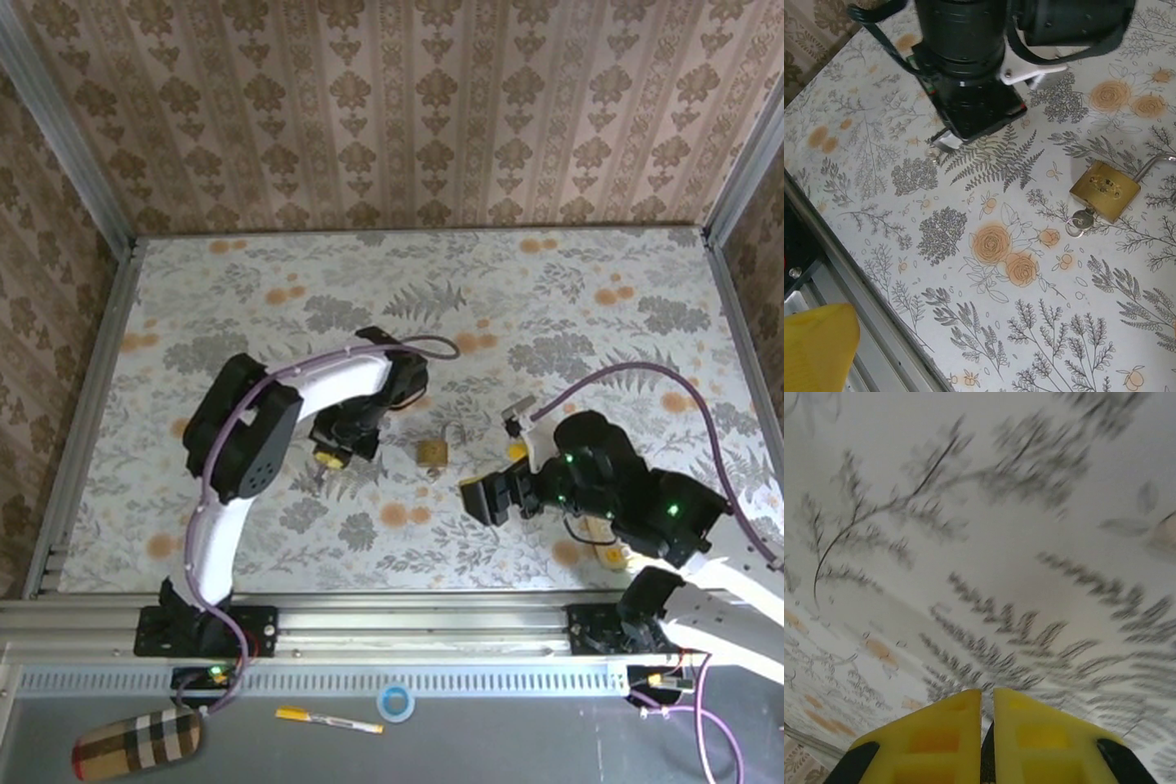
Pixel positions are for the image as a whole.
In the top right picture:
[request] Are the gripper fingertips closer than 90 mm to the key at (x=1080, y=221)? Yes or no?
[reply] no
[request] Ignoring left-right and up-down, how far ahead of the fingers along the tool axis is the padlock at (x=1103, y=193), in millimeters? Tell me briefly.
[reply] About 177 mm along the axis.
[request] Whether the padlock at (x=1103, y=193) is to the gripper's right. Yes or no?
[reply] yes
